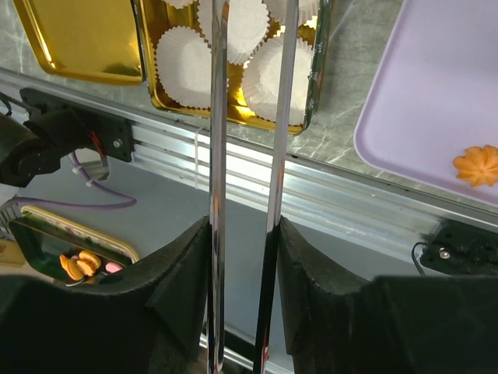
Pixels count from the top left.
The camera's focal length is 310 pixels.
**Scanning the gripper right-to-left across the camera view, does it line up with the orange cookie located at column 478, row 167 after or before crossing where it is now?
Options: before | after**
before

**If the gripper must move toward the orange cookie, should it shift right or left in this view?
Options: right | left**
right

